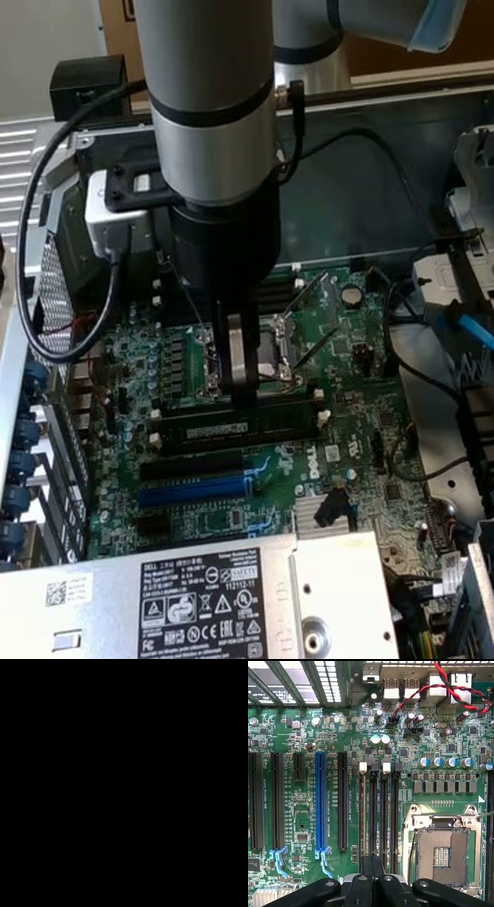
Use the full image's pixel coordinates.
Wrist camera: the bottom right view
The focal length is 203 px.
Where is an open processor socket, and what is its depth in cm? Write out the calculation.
Pixel: (443, 853)
Opposite edges: (403, 850), (480, 850)
Apparent size = 480 - 403 = 77 px
Actual size ≈ 7.6 cm
Distance from the camera = focal length × actual size / apparent size = 203 × 7.6 / 77 = 20.0 cm
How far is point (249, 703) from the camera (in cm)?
18.4
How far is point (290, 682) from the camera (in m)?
0.144
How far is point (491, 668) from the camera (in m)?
0.158
